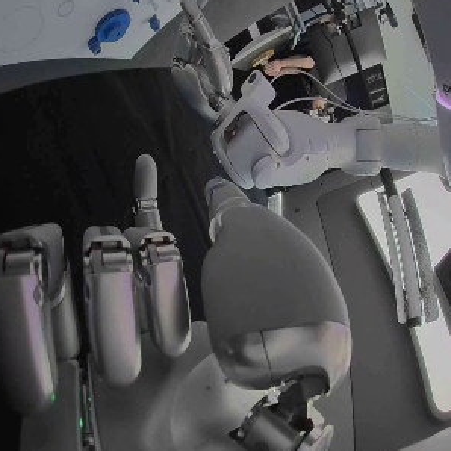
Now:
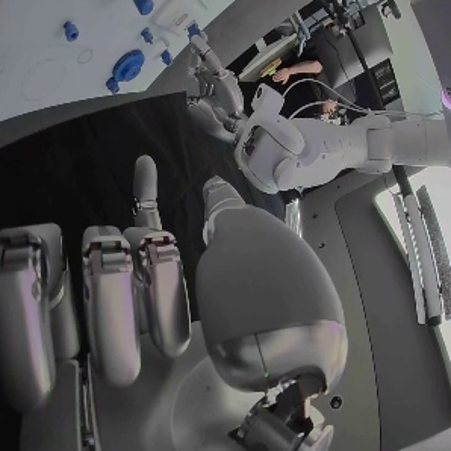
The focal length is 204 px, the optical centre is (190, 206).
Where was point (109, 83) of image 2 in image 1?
[91, 43]
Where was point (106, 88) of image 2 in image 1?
[88, 48]
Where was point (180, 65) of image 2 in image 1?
[170, 36]
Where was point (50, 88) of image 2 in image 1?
[26, 40]
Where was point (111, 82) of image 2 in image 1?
[93, 42]
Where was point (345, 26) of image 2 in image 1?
[342, 22]
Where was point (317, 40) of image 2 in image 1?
[312, 34]
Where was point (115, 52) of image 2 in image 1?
[99, 7]
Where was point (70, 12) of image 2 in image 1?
out of view
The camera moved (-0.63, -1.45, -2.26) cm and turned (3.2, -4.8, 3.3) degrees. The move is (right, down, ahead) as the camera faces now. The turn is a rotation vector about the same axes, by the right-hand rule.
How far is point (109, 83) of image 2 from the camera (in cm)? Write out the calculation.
Same point in image 1: (91, 43)
Lens distortion: too large to triangulate
Estimated depth ≈ 30.0 cm
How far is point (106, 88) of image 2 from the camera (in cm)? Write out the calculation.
Same point in image 1: (88, 48)
Lens distortion: too large to triangulate
Estimated depth ≈ 31.9 cm
